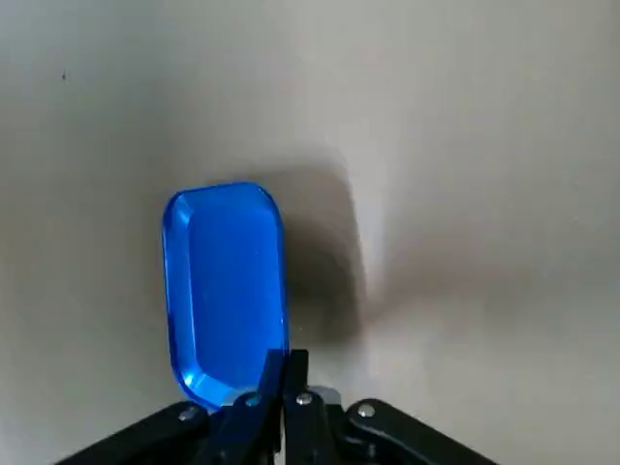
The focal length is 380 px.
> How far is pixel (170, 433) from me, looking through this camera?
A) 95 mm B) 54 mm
A) 95 mm
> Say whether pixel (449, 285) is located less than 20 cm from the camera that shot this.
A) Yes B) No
A) Yes
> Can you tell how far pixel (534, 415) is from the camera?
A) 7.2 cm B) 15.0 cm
B) 15.0 cm
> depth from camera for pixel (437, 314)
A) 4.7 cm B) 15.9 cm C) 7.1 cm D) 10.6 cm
B) 15.9 cm
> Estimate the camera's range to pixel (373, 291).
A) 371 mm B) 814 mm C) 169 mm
C) 169 mm
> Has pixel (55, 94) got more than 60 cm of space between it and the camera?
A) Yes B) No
B) No
